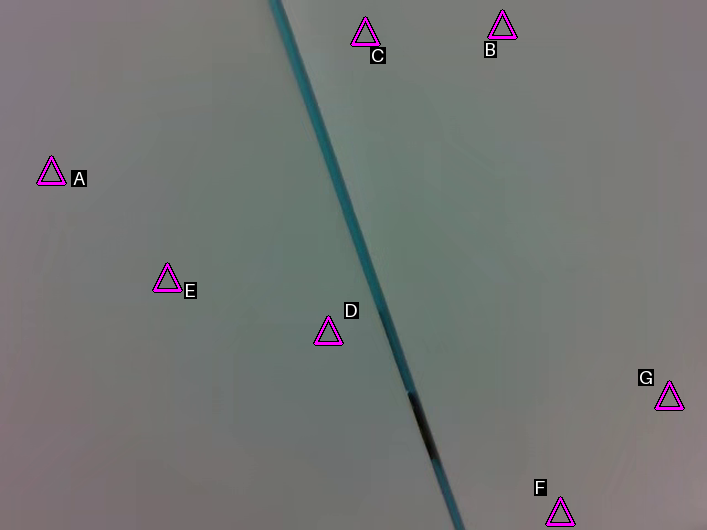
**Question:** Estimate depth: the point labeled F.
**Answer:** 34 cm.

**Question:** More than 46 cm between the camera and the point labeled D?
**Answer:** Nope.

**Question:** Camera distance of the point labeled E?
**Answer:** 31 cm.

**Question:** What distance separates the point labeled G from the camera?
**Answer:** 33 cm.

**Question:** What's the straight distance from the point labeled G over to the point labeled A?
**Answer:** 31 cm.

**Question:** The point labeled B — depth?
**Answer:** 30 cm.

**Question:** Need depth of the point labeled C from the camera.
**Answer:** 30 cm.

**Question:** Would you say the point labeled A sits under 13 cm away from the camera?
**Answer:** Nope.

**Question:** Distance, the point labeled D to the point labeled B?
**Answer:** 16 cm.

